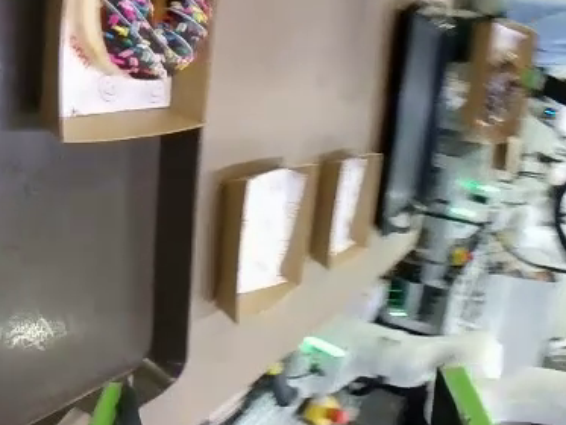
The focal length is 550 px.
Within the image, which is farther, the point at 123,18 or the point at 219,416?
the point at 219,416

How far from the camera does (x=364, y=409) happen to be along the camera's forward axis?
13.183 feet

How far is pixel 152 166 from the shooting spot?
393 millimetres

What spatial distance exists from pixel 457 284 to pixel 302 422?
196.0 cm

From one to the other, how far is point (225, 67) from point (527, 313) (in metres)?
2.61

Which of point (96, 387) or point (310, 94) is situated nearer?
point (96, 387)

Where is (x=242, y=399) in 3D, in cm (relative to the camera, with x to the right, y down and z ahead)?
(-7.5, 33.3, 93.7)

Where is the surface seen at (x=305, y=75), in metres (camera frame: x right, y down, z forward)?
(0.023, -0.146, 0.570)

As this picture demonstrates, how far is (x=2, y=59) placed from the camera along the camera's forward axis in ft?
0.86

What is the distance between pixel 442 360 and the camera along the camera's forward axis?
104.0cm

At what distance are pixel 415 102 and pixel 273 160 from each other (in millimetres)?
428

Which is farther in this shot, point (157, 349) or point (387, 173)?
point (387, 173)

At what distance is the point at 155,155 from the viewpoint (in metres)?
0.39

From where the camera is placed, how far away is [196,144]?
0.39 m

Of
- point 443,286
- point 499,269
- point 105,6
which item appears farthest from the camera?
point 443,286

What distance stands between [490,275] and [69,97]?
106.15 inches

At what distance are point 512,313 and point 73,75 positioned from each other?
108.02 inches

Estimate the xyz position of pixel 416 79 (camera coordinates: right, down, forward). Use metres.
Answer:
(0.220, -0.220, 0.870)

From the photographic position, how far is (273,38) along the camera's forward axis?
1.638 feet

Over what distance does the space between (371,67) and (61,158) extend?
1.683 feet

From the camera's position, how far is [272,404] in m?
1.06

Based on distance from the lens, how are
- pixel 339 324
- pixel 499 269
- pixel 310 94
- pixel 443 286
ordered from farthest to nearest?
pixel 443 286 > pixel 499 269 > pixel 339 324 > pixel 310 94

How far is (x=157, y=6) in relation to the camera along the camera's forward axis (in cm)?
30.4
